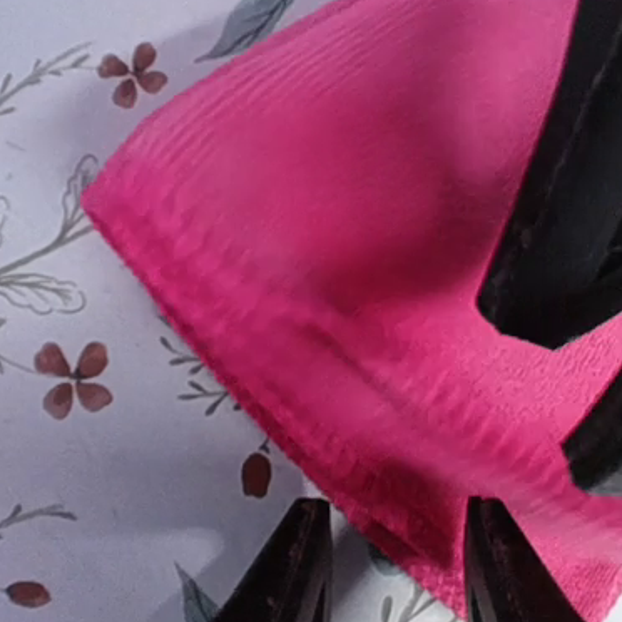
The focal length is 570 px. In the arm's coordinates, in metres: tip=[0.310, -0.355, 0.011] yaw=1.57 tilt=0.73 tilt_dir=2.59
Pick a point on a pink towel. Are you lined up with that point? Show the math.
Pink towel: pixel (310, 204)
Spot straight below the gripper: (390, 517)
Gap right in the image ≈ -0.017 m
Gap up in the image ≈ 0.057 m
Image right, in the arm's axes = (cos(yaw), sin(yaw)) = (cos(1.57), sin(1.57)) = (0.001, 1.000)
Image up, in the arm's axes = (-sin(yaw), cos(yaw)) = (-1.000, 0.001)
Move = gap right × image right + gap up × image up = -0.017 × (0.001, 1.000) + 0.057 × (-1.000, 0.001) = (-0.057, -0.017) m
New position = tip + move = (0.310, -0.355) + (-0.057, -0.017) = (0.253, -0.372) m
Distance to move = √((-0.057)² + (-0.017)²) = 0.059 m
Lined up (within 0.02 m)? 0.059 ≥ 0.02, so no
